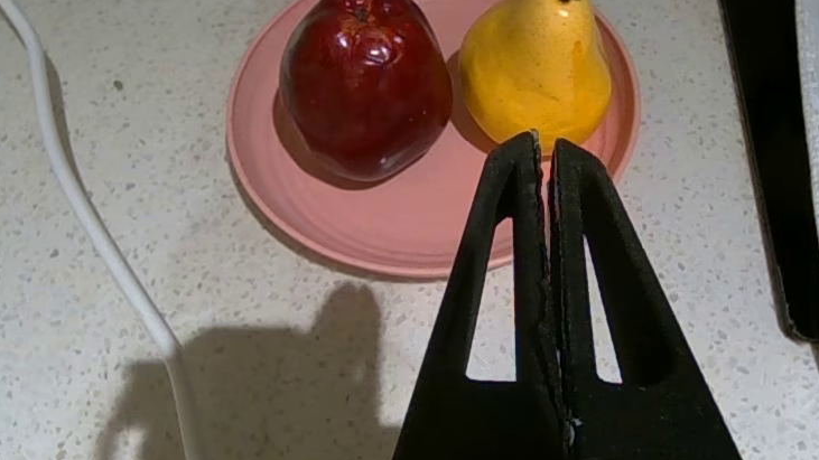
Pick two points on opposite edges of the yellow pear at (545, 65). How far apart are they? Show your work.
True size ≈ 6.1 cm
Edge pixels: (458, 78), (607, 56)
Size in the image = √((607 - 458)² + (78 - 56)²) = 151 px
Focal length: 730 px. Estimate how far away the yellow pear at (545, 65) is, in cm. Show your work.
Depth = focal length · true size / size in the image = 730 · 6.1 / 151 = 29.5 cm
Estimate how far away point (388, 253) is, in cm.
29.5
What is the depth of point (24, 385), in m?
0.268
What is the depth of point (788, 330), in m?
0.290
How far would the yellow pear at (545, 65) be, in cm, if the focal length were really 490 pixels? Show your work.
Depth = focal length · true size / size in the image = 490 · 6.1 / 151 = 19.8 cm
